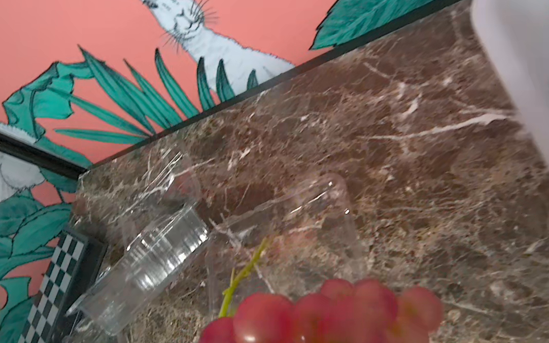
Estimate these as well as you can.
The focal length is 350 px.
What's the camera's distance to the spot at pixel <24, 123>?
(A) 38 cm
(B) 68 cm
(C) 21 cm
Answer: B
Does the camera see the spot at pixel <331, 16> at a greater distance than the spot at pixel <143, 114>?
(A) Yes
(B) No
Answer: B
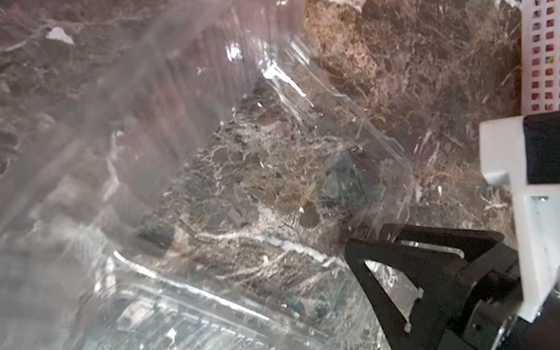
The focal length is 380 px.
What's the camera's distance to the spot at pixel <479, 76>?
(A) 153 cm
(B) 34 cm
(C) 72 cm
Answer: B
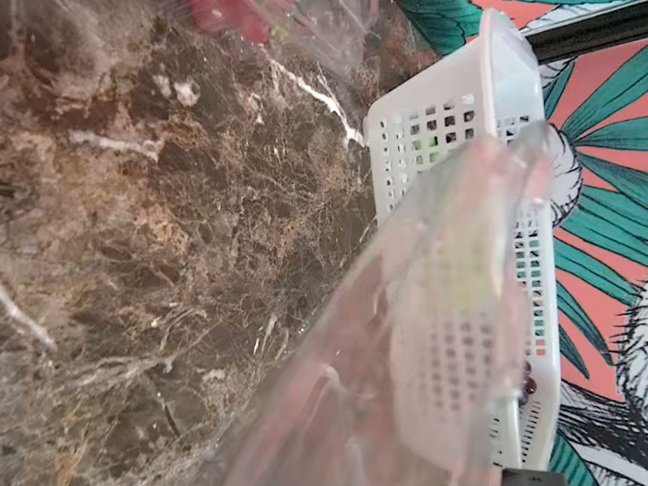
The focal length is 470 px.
What's the camera's distance to the spot at pixel <256, 246>?
(A) 15 cm
(B) 5 cm
(C) 26 cm
(D) 8 cm
Answer: C
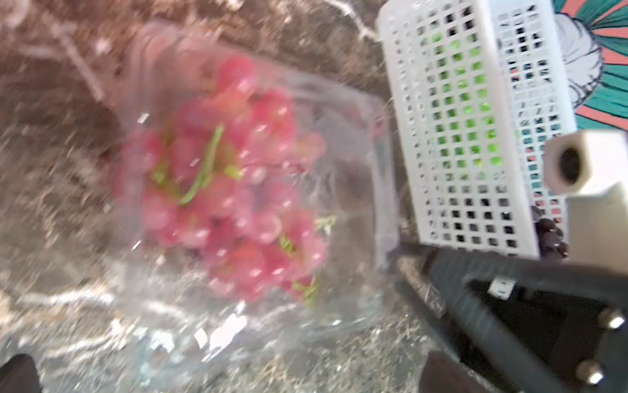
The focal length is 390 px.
What's the camera's distance to the spot at pixel <187, 10>?
(A) 49 cm
(B) 108 cm
(C) 10 cm
(D) 22 cm
Answer: D
